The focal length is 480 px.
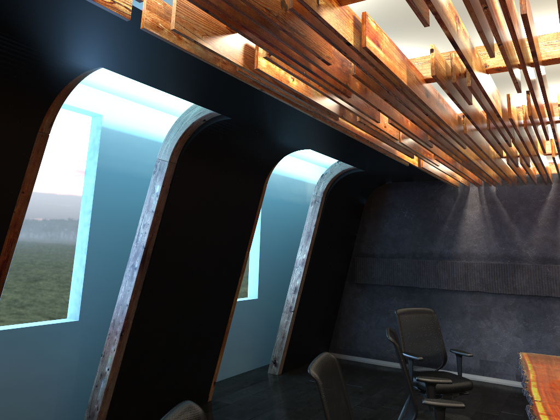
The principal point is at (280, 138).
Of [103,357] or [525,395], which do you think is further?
[103,357]

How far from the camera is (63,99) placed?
3.62 metres

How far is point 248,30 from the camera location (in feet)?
7.81

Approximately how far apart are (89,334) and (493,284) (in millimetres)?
5771

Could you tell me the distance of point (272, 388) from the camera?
6.50 m

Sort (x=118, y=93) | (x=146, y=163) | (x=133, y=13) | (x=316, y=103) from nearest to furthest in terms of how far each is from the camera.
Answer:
(x=133, y=13)
(x=316, y=103)
(x=118, y=93)
(x=146, y=163)

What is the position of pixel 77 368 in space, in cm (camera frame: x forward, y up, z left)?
(495, -238, 209)

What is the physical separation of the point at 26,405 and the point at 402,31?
4772 millimetres

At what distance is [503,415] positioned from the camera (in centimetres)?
568

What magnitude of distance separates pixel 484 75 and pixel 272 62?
146cm

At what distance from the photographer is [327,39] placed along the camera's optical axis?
2500mm

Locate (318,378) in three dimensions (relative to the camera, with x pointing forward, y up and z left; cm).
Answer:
(258, -130, -20)

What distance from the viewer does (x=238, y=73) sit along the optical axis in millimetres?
3072

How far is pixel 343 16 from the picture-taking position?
2471 mm

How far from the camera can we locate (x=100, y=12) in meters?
2.52

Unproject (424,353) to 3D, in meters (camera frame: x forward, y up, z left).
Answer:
(5.32, -2.39, -1.61)

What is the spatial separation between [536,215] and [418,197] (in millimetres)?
1821

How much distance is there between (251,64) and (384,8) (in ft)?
3.78

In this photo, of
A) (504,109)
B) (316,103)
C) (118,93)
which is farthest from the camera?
(118,93)

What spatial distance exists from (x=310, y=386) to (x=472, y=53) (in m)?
5.48

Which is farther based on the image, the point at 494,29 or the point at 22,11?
the point at 22,11

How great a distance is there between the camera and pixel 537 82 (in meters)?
4.83

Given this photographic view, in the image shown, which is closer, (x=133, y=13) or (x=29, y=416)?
(x=133, y=13)
